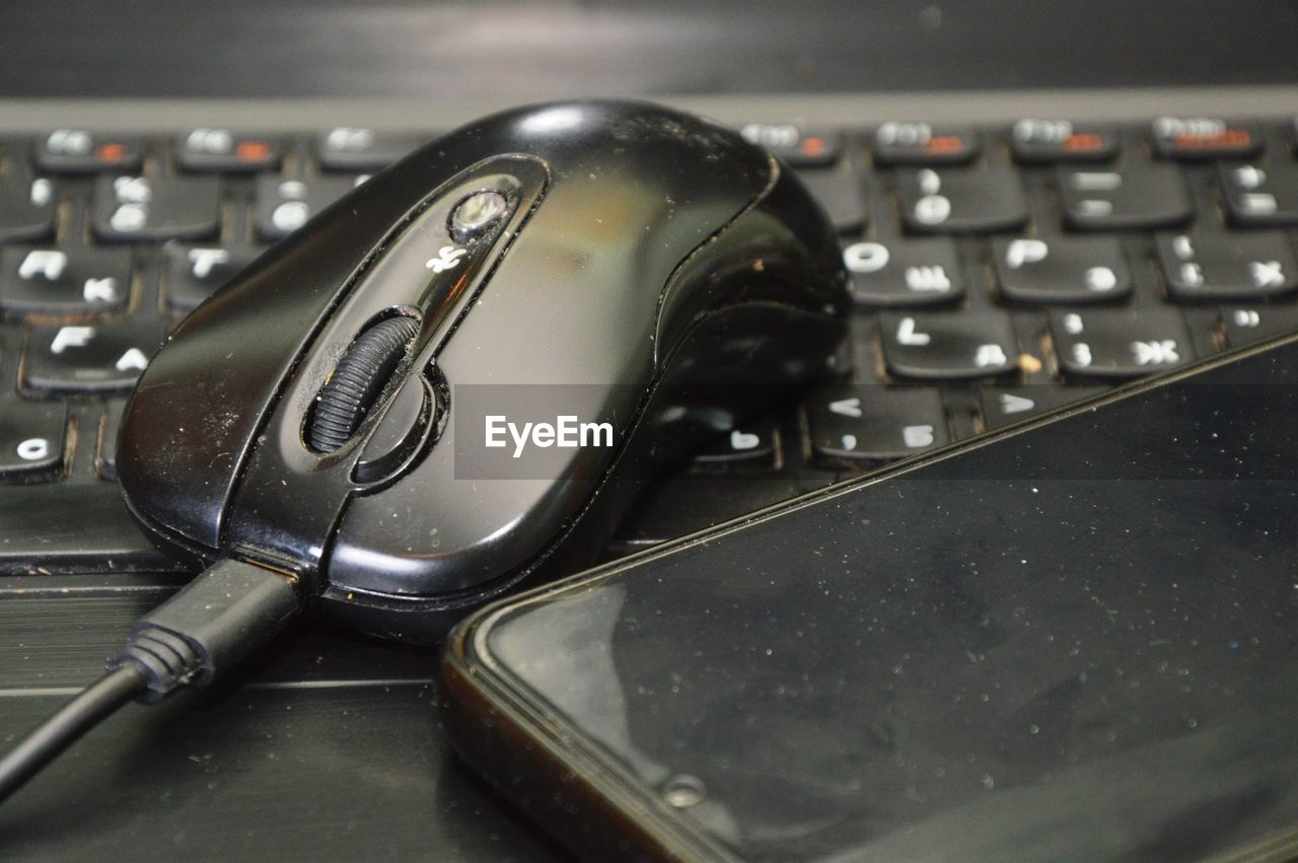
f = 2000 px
the mouse scroll wheel depth from viewpoint ... 0.207 meters
the key with orange label at (86, 152) long side ... 0.014 meters
the keyboard key at (1061, 269) distance to camera ... 0.250 meters
the keyboard key at (1061, 269) end-to-end length ... 0.017 meters
the black mouse at (482, 346) depth ... 0.209 meters
